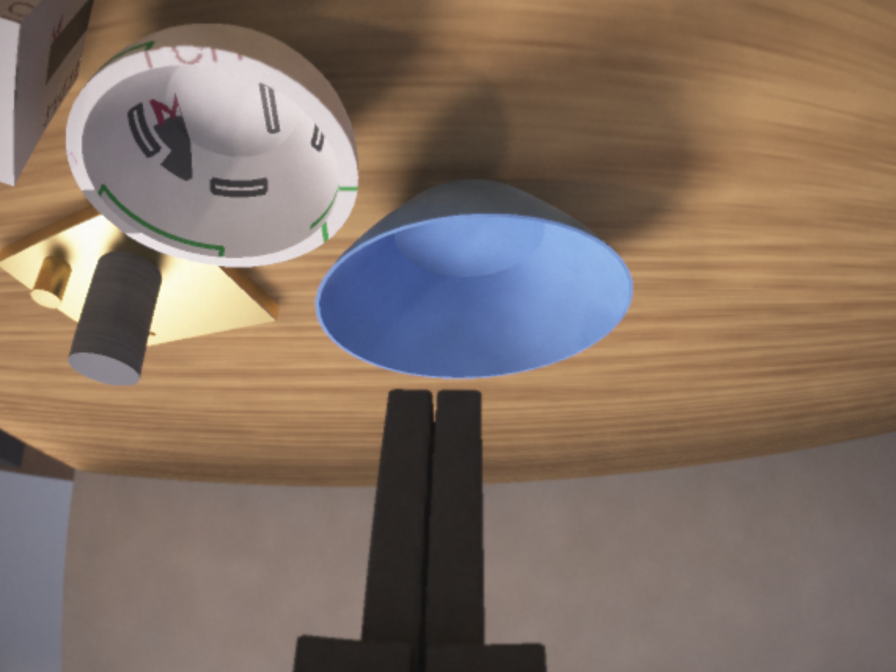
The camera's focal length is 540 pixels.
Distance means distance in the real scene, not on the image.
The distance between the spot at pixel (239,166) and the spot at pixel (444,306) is 10.7 centimetres.
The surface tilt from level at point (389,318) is 55°.
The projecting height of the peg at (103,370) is 4.6 centimetres.
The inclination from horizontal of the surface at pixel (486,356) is 59°.
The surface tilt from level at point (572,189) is 0°.
